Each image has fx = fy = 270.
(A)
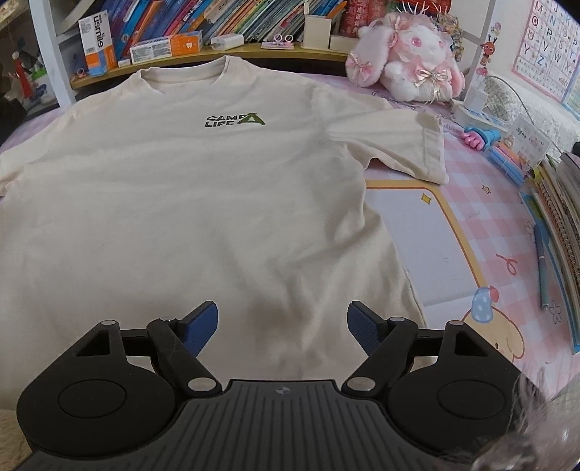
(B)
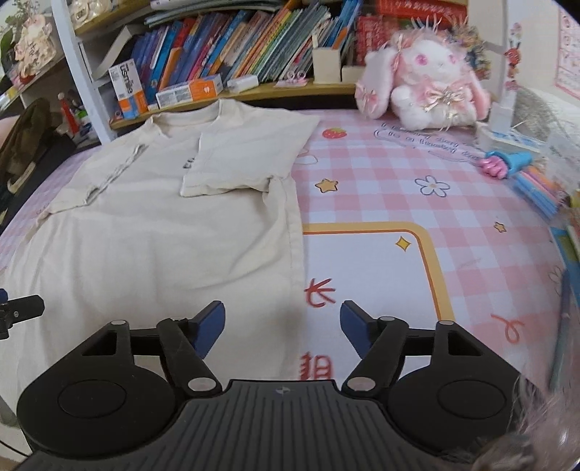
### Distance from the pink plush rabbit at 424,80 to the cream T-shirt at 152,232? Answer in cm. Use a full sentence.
Measured point to point, the cream T-shirt at 152,232 and the pink plush rabbit at 424,80 are 42.9 centimeters apart.

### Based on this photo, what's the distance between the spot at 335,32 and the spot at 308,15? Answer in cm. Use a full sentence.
In the real scene, the spot at 335,32 and the spot at 308,15 are separated by 6.3 centimeters, point to point.

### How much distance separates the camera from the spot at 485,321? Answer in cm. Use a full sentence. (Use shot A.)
The camera's distance to the spot at 485,321 comes out to 18.0 centimeters.

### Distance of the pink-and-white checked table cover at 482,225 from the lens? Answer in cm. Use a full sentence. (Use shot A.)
The distance between the lens and the pink-and-white checked table cover at 482,225 is 24.2 centimeters.

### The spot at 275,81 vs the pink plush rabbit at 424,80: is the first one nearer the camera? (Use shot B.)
Nope.

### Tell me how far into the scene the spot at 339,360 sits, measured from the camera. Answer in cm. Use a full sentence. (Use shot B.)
The z-distance from the camera to the spot at 339,360 is 16.3 centimeters.

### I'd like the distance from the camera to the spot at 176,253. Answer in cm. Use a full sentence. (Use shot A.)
From the lens, the spot at 176,253 is about 20.3 centimeters away.

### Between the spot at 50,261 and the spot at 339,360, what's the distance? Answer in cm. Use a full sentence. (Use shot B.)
The 3D distance between the spot at 50,261 and the spot at 339,360 comes to 37.8 centimeters.

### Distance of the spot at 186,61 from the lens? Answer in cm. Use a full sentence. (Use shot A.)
The spot at 186,61 has a depth from the camera of 41.0 centimeters.

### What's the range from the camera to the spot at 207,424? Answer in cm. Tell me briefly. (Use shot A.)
The spot at 207,424 sits 4.3 centimeters from the camera.

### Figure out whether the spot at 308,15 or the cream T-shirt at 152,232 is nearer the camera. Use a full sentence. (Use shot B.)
Weighing the cream T-shirt at 152,232 against the spot at 308,15 for camera distance, the nearer is the cream T-shirt at 152,232.

